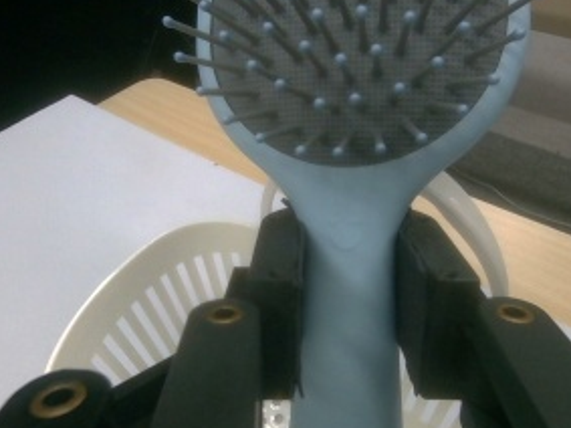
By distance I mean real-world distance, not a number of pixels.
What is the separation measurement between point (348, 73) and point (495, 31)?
0.029 m

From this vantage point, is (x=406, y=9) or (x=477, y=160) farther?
(x=477, y=160)

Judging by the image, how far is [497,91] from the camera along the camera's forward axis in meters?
0.082

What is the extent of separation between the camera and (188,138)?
0.423 m

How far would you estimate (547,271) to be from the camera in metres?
0.303

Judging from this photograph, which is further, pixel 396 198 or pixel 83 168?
pixel 83 168

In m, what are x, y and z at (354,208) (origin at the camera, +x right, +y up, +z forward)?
(0.014, 0.001, 0.089)

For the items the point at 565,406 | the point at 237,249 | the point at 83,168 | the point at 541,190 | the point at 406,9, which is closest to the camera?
the point at 565,406

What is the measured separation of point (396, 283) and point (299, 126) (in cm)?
3.8

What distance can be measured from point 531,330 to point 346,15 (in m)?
0.063

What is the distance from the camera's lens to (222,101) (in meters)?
0.090

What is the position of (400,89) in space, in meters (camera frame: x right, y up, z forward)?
(0.022, 0.024, 0.082)

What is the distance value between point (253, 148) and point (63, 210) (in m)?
0.299

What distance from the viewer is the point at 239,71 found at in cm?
8.7

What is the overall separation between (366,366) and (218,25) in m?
0.074

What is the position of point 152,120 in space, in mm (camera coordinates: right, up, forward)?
(-134, 95, 451)

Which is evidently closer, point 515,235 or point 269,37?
point 269,37

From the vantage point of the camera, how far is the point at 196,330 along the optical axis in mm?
67

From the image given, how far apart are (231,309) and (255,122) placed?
0.039m

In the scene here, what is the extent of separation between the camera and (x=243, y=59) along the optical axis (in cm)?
8.8

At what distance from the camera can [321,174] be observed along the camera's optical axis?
89mm

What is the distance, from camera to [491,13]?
0.079m

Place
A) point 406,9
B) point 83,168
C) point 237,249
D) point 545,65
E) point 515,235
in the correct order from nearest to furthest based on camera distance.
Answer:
1. point 406,9
2. point 237,249
3. point 515,235
4. point 83,168
5. point 545,65
